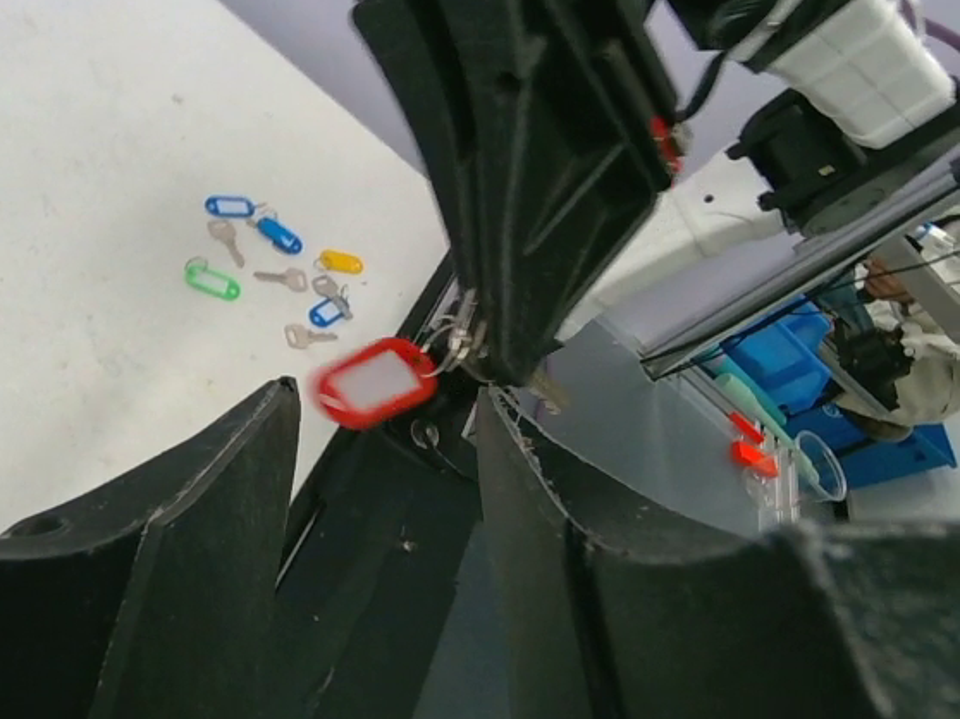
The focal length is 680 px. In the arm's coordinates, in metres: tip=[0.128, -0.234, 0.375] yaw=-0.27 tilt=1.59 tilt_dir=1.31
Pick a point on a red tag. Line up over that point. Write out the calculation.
Red tag: at (381, 381)
Going straight down, the gripper lands at: (66, 688)
Offset right in the picture ≈ 0.017 m
Offset up in the picture ≈ 0.031 m
Picture right, in the arm's axes = (cos(yaw), sin(yaw)) = (cos(-0.27), sin(-0.27)) = (0.964, -0.267)
Picture up, in the arm's axes = (-sin(yaw), cos(yaw)) = (0.267, 0.964)
Move = offset right × picture right + offset up × picture up = 0.017 × (0.964, -0.267) + 0.031 × (0.267, 0.964) = (0.025, 0.025) m
Goal = tip + move = (0.128, -0.234) + (0.025, 0.025) = (0.153, -0.209) m
Distance to move = √(0.025² + 0.025²) = 0.035 m
Lined up to begin with (within 0.02 m)? 0.035 ≥ 0.02, so no
